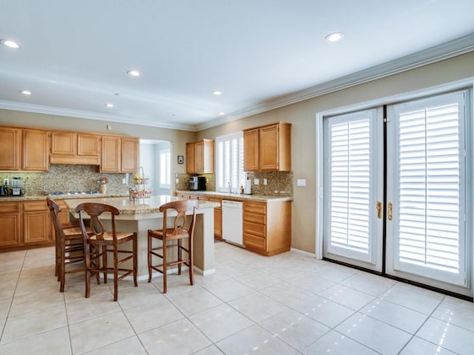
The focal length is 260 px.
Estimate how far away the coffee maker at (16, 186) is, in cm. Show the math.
Edge pixels: (16, 176), (16, 196)
Real span: about 36.5 cm
Span in pixels = 196 - 176 = 20 px
Distance = focal length * real span / span in pixels = 260 * 36.5 / 20 = 474.5 cm
